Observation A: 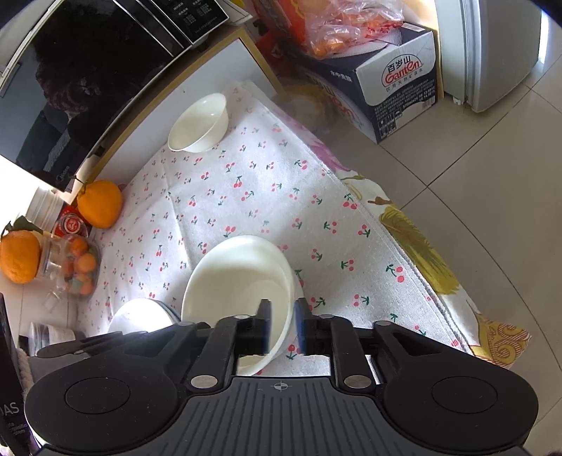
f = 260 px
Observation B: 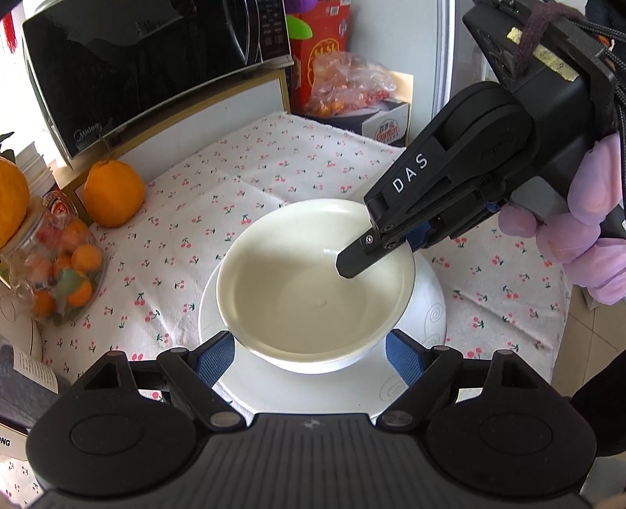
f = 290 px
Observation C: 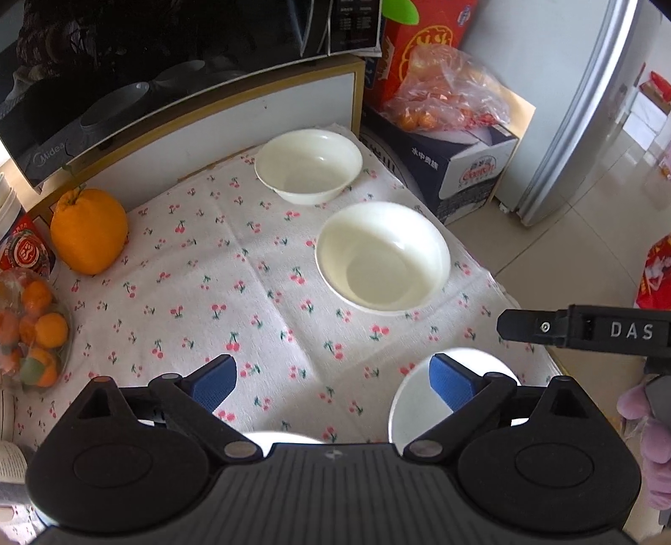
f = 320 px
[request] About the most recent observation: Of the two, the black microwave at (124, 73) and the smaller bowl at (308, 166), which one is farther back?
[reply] the smaller bowl
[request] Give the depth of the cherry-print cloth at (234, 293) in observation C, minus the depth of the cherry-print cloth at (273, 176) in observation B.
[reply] -102 millimeters
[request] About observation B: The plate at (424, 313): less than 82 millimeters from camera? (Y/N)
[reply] N
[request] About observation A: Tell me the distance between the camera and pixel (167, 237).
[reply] roughly 351 millimeters
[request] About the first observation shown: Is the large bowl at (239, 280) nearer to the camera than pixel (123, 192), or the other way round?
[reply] the large bowl at (239, 280)
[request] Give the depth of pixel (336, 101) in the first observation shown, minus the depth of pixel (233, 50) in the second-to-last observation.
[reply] 228 millimeters
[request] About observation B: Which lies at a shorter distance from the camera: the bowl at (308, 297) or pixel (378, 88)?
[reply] the bowl at (308, 297)
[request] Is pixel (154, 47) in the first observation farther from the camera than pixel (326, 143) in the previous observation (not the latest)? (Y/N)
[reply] N
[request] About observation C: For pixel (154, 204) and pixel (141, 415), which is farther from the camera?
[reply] pixel (154, 204)
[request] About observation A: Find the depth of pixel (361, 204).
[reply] roughly 233 millimeters
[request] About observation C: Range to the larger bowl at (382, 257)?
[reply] roughly 307 millimeters
